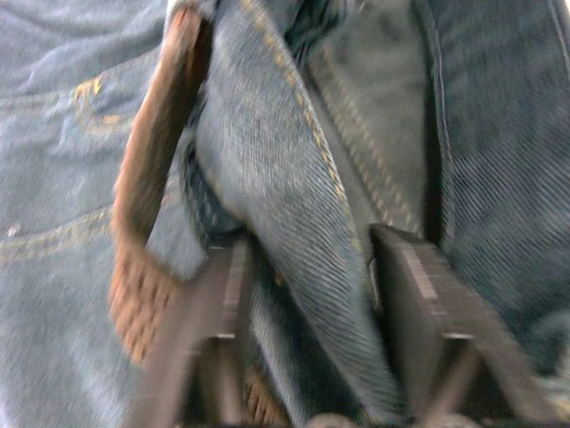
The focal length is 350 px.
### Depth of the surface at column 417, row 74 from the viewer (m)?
0.135

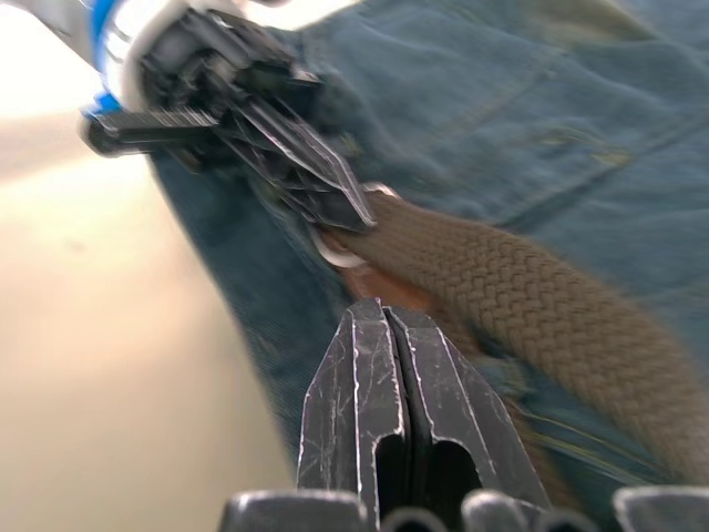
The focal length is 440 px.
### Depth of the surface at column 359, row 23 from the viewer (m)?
0.320

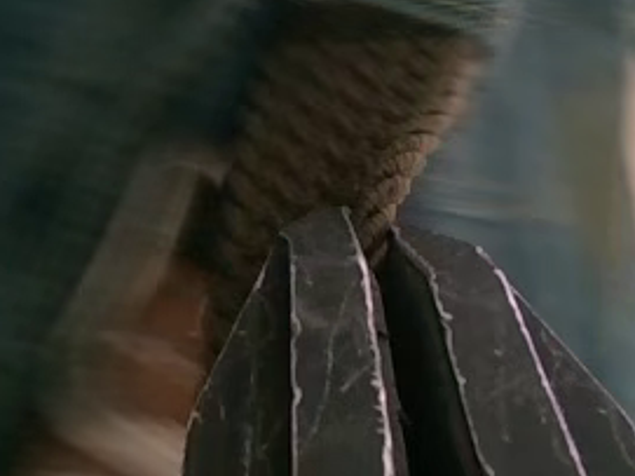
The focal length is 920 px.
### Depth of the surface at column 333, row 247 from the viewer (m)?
0.085

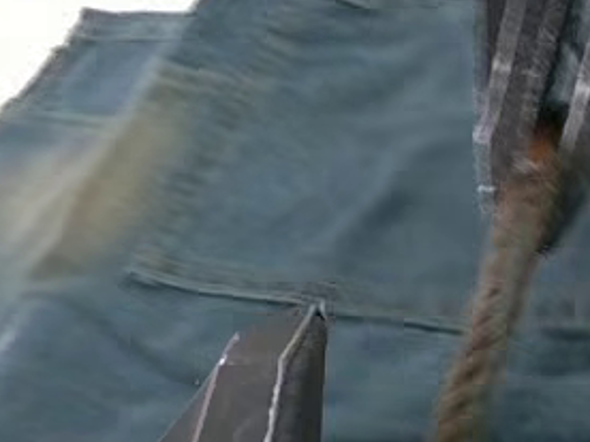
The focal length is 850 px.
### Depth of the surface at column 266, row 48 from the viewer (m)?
0.367

